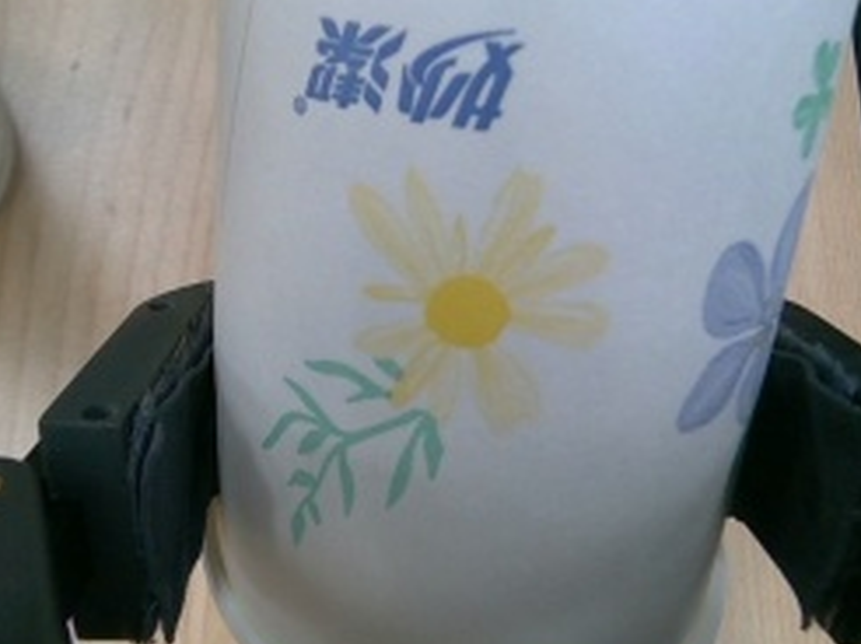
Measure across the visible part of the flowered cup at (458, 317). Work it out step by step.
True size ≈ 5.4 cm
Endpoints: (219, 310), (772, 328)
Size in the image = √((772 - 219)² + (328 - 310)²) = 553 px
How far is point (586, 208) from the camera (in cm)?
6.0
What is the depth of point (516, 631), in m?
0.075
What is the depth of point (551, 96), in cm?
5.7
